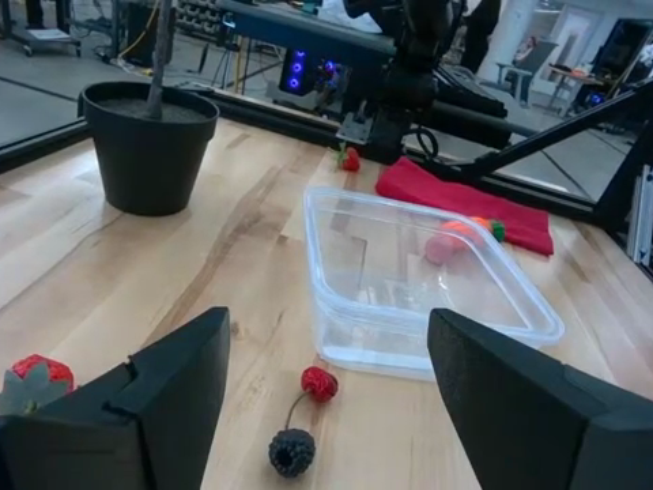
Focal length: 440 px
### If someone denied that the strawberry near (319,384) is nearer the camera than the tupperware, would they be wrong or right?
wrong

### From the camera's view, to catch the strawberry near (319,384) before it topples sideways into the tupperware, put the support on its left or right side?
right

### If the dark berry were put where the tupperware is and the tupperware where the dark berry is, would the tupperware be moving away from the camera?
no

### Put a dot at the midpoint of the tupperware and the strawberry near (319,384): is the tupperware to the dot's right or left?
right

